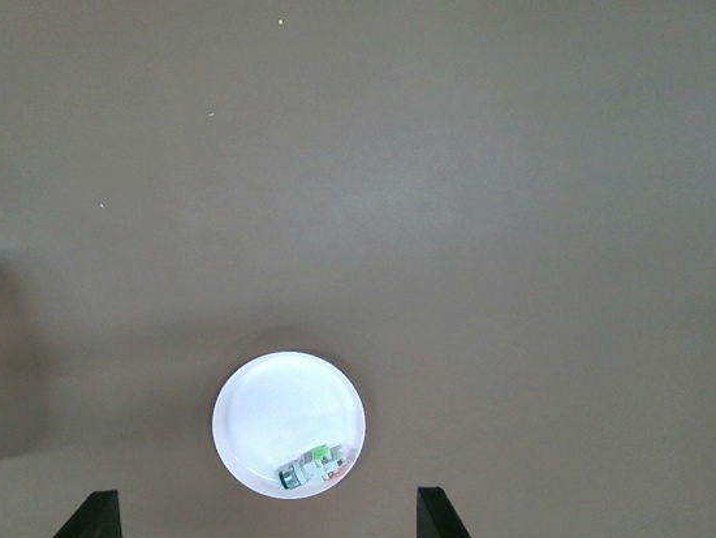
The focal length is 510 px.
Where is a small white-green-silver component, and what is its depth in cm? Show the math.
Position in the image: (318, 465)
Edges: (281, 483), (344, 452)
Span in pixels = sqrt((344 - 281)**2 + (483 - 452)**2) = 70 px
Real span ~ 8.4 cm
Distance = focal length * real span / span in pixels = 510 * 8.4 / 70 = 61.2 cm
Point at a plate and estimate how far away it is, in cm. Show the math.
Position in the image: (289, 403)
Edges: (212, 425), (365, 425)
Span in pixels = 365 - 212 = 153 px
Real span ~ 18.4 cm
Distance = focal length * real span / span in pixels = 510 * 18.4 / 153 = 61.3 cm
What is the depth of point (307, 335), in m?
0.609
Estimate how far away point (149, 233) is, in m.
0.596
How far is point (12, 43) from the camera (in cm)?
57.0
